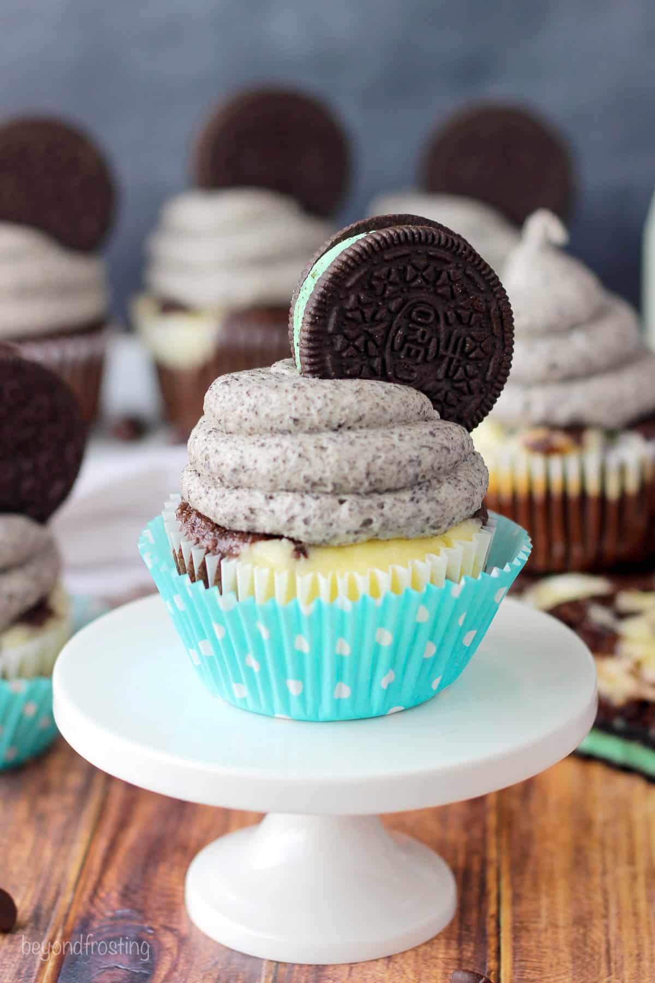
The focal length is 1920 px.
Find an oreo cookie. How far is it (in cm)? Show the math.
Position in the image: (405, 314)
Opposite edges: (305, 270), (510, 361)
Size in pixels = sqrt((510 - 305)**2 + (361 - 270)**2) = 224 px
Physical size ~ 4.3 cm
Distance = focal length * physical size / size in pixels = 1920 * 4.3 / 224 = 36.9 cm
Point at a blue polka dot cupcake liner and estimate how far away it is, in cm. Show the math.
Position in the image: (333, 637)
Opposite edges: (183, 643), (486, 628)
Size in pixels = sqrt((486 - 183)**2 + (643 - 628)**2) = 303 px
Physical size ~ 5.9 cm
Distance = focal length * physical size / size in pixels = 1920 * 5.9 / 303 = 37.4 cm
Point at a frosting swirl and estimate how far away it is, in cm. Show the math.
Position in the image: (329, 460)
Opposite edges: (190, 445), (485, 478)
Size in pixels = sqrt((485 - 190)**2 + (478 - 445)**2) = 297 px
Physical size ~ 5.6 cm
Distance = focal length * physical size / size in pixels = 1920 * 5.6 / 297 = 36.2 cm
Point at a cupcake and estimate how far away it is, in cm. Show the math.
Position in the image: (347, 491)
Opposite edges: (277, 715), (430, 223)
Size in pixels = sqrt((430 - 277)**2 + (715 - 223)**2) = 515 px
Physical size ~ 9.9 cm
Distance = focal length * physical size / size in pixels = 1920 * 9.9 / 515 = 36.9 cm
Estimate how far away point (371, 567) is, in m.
0.363
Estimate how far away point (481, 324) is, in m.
0.381
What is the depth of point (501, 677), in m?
0.388
